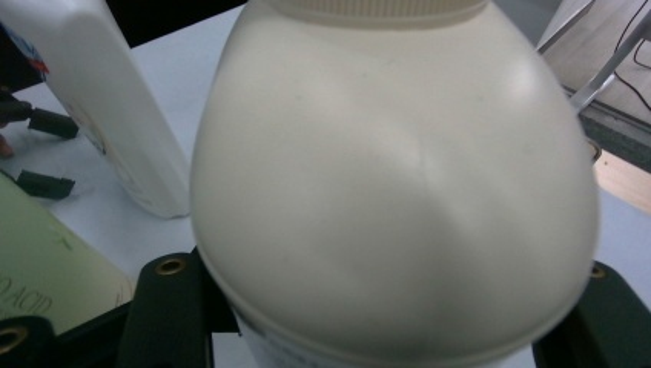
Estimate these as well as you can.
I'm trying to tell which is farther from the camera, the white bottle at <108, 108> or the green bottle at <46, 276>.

white bottle

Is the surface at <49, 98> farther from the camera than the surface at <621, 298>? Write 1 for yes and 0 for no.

1

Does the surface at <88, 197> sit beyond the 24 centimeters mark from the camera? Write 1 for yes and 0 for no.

1

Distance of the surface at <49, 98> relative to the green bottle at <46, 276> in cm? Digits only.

35.6

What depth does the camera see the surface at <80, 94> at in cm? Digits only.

19.4

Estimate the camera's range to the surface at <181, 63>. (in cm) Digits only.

45.1

